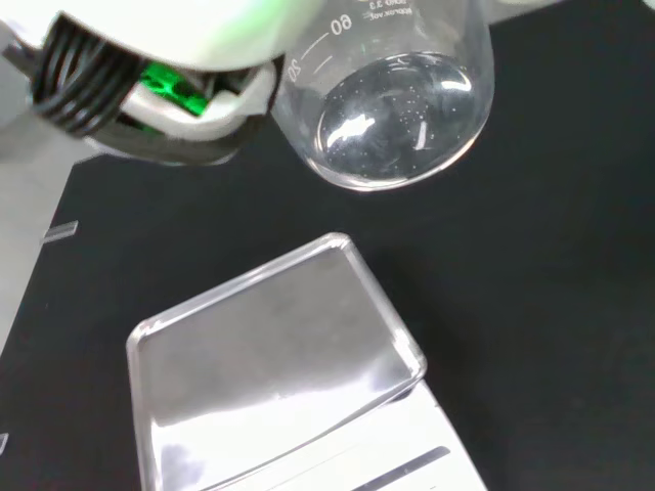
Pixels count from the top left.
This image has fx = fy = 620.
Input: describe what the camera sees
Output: A clear glass vessel hangs above a black surface next to a scale-like device with a shiny metal top, with part of a white and black gripper lit green at the upper left.
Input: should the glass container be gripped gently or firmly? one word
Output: Gently
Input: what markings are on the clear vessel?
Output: It has white printed graduation lines and numbers.
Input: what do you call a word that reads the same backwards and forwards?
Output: A palindrome
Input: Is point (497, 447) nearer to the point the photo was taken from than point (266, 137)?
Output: Yep.
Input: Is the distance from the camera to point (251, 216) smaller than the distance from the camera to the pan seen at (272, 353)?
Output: Nope.
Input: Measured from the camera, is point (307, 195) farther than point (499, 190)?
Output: Yep.
